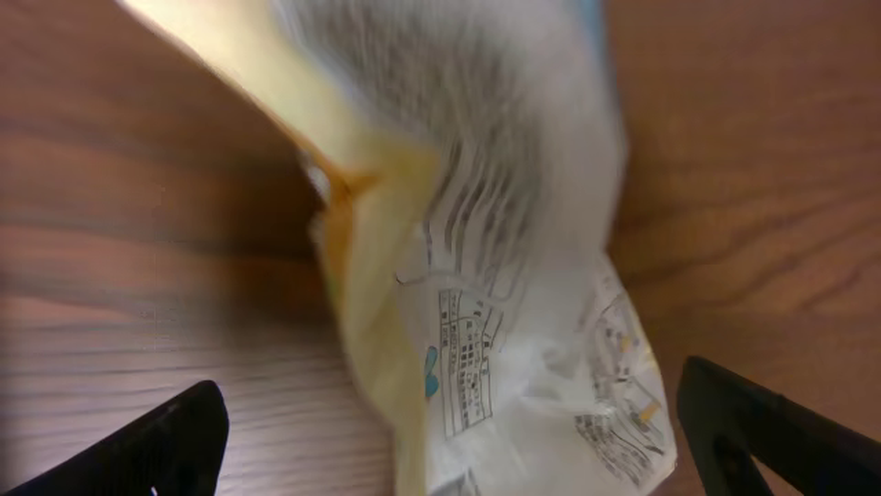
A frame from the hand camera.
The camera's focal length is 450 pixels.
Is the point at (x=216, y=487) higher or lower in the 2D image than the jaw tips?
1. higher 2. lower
2

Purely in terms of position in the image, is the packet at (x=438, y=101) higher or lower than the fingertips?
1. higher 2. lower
1

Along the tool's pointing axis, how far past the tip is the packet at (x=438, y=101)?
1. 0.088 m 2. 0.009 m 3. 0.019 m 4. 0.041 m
1

